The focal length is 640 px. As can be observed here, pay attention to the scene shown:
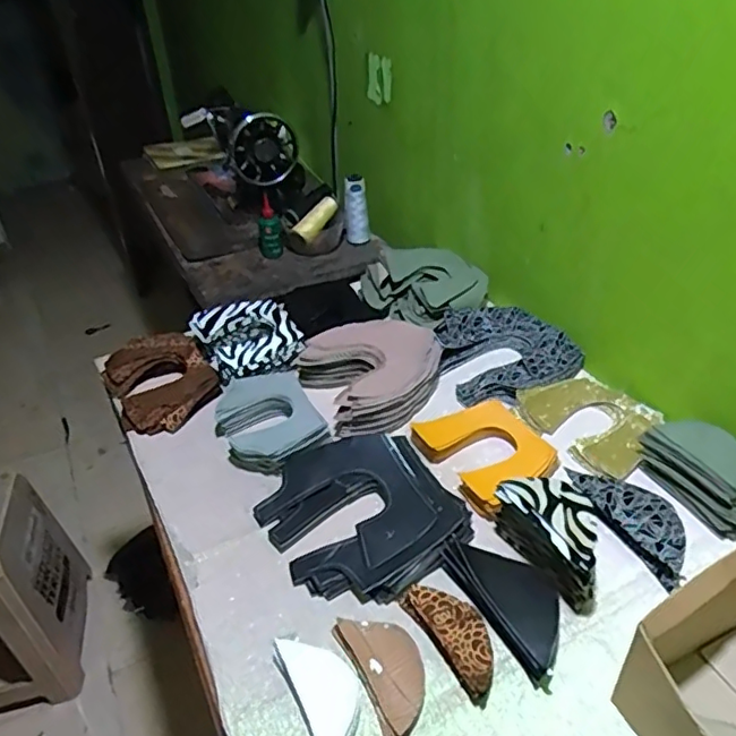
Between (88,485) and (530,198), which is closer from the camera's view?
(530,198)

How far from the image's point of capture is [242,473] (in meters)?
0.771

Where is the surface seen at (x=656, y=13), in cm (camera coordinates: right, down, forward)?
(28.9, -35.6, 63.9)

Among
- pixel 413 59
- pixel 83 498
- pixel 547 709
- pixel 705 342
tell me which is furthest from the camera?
pixel 83 498

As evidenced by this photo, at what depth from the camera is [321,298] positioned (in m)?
1.040

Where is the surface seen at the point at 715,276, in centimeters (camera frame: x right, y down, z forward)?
(36.6, -9.6, 67.0)

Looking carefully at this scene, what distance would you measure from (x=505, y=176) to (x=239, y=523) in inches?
24.63

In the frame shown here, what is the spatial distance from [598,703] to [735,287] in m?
0.428

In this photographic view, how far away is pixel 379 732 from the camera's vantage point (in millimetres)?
533

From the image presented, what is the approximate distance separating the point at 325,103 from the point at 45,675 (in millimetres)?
1267

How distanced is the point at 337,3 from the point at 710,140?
777 millimetres

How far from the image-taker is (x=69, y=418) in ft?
6.367

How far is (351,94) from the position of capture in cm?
122.9

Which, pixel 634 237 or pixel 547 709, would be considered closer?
pixel 547 709

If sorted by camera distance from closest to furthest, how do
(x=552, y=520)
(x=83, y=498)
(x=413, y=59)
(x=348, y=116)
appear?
(x=552, y=520) → (x=413, y=59) → (x=348, y=116) → (x=83, y=498)

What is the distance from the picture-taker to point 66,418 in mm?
1943

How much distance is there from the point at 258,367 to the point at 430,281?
0.984 ft

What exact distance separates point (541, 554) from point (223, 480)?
374 mm

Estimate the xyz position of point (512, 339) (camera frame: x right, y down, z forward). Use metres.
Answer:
(0.212, -0.042, 0.936)

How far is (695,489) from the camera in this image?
27.41 inches

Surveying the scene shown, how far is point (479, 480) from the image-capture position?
722mm

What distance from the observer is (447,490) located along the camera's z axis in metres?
0.704
